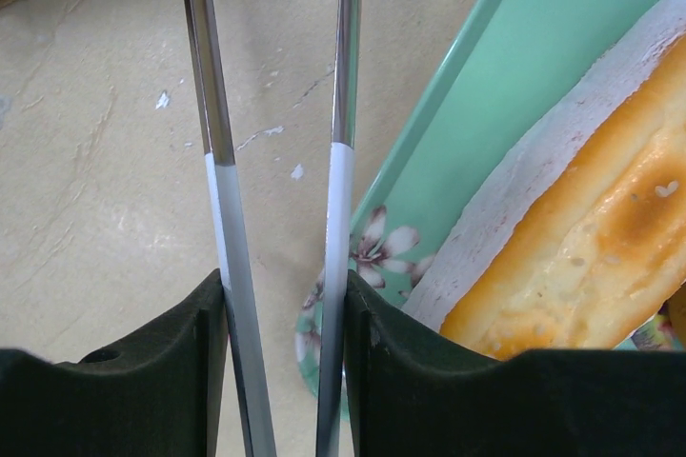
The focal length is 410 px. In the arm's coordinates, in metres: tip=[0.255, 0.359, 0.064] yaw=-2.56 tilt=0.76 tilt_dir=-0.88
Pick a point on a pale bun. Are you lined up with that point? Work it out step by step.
Pale bun: at (558, 268)
Spot straight below the gripper: (297, 252)
Offset right in the image ~ 0.095 m
Offset up in the image ~ 0.004 m
Image right, in the arm's axes = (cos(yaw), sin(yaw)) = (cos(-2.56), sin(-2.56)) = (-0.836, -0.549)
Image up, in the arm's axes = (-sin(yaw), cos(yaw)) = (0.549, -0.836)
Move = offset right * image right + offset up * image up = 0.095 * (-0.836, -0.549) + 0.004 * (0.549, -0.836) = (-0.077, -0.055) m
Target = tip + move = (0.255, 0.359) + (-0.077, -0.055) = (0.178, 0.304) m
Length of the move = sqrt((-0.077)**2 + (-0.055)**2) = 0.095 m
Lined up (within 0.02 m)? 0.095 >= 0.02, so no
